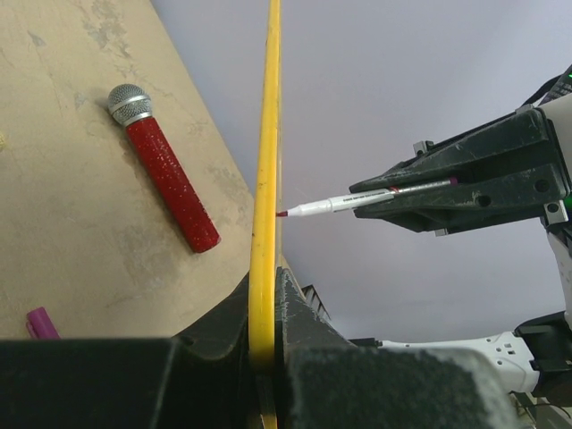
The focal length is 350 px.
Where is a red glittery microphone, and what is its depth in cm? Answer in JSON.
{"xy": [128, 100], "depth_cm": 41.3}
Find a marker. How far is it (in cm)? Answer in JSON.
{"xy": [334, 205], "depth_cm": 22.8}
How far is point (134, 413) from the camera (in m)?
0.031
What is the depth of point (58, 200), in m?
0.321
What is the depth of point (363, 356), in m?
0.033
